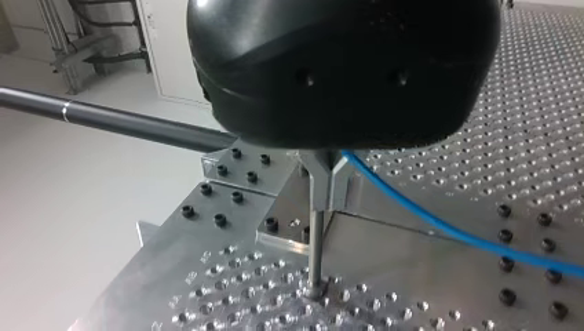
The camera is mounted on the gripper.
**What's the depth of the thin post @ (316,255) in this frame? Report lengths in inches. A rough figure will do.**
About 10 inches

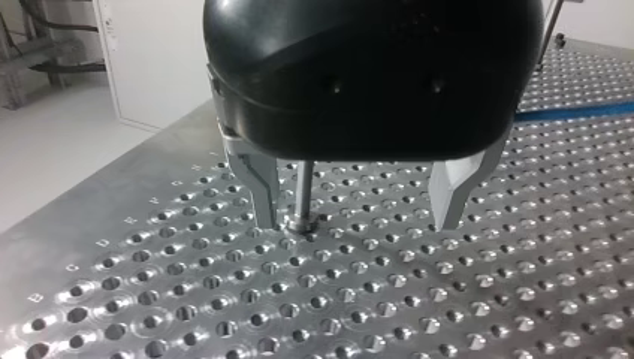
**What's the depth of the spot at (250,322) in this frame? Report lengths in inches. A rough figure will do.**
About 8 inches

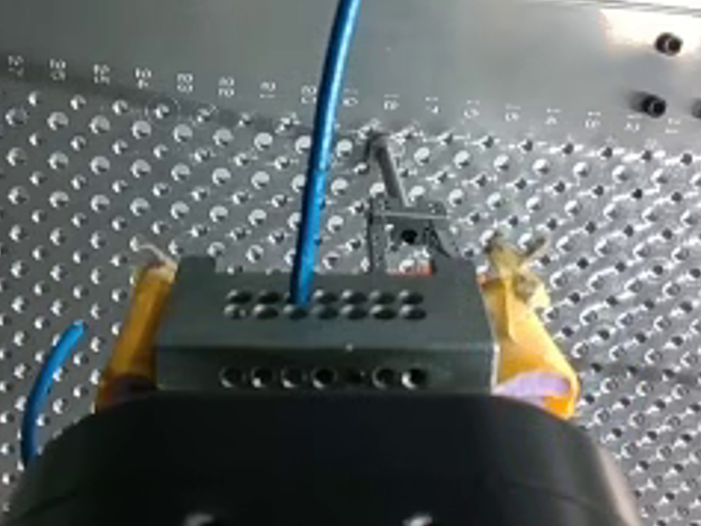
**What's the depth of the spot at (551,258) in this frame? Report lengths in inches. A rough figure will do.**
About 20 inches

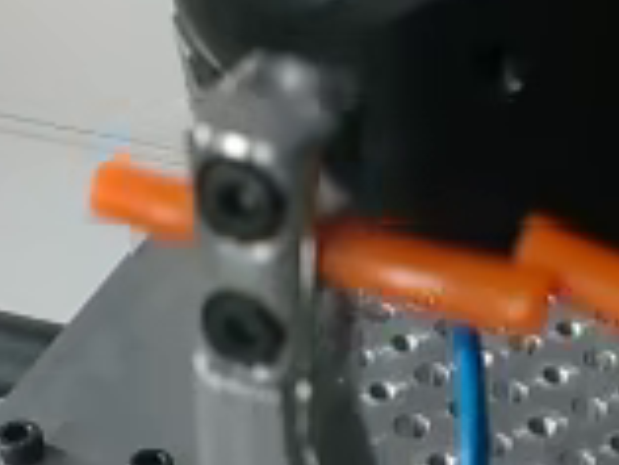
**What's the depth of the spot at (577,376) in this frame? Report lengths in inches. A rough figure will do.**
About 12 inches

